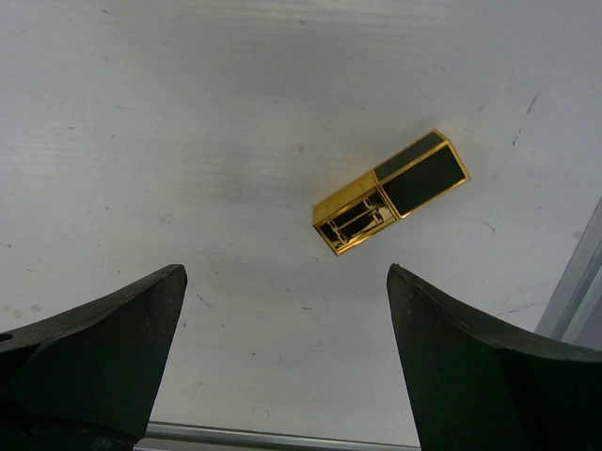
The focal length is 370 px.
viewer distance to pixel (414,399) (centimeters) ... 11.6
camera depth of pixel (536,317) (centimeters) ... 22.9
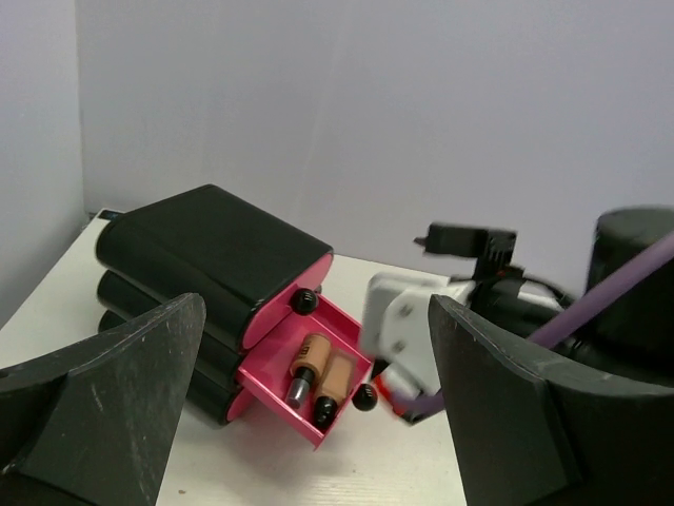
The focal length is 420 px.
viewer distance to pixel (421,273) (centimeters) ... 87.7
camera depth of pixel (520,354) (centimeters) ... 8.9
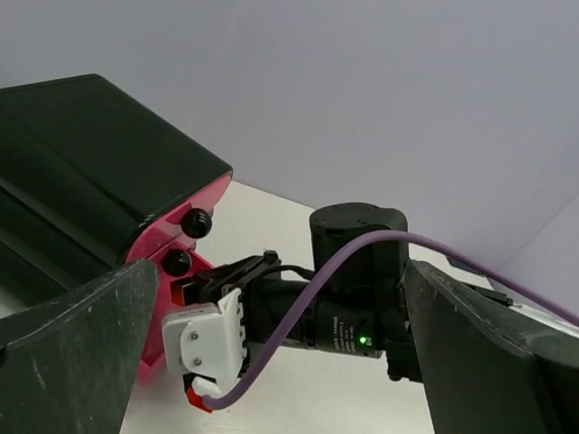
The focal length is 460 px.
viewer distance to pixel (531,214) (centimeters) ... 100.5
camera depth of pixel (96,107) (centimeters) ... 46.4
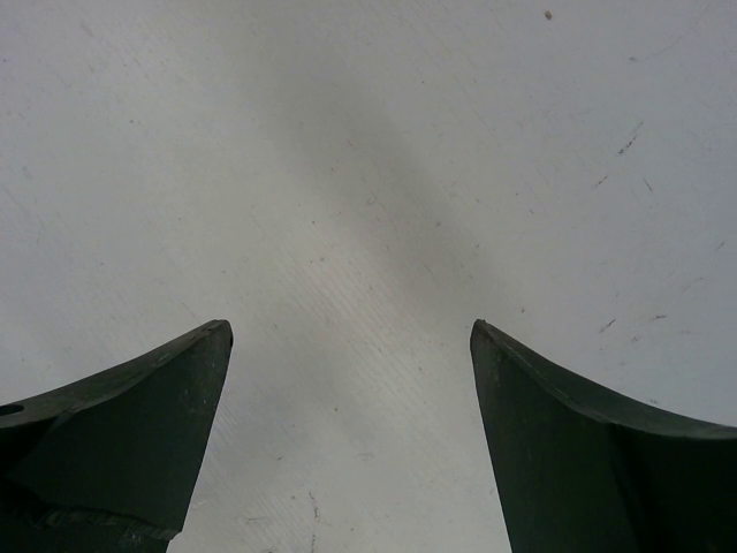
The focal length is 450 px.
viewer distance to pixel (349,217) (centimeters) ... 28.7
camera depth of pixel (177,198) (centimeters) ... 26.9
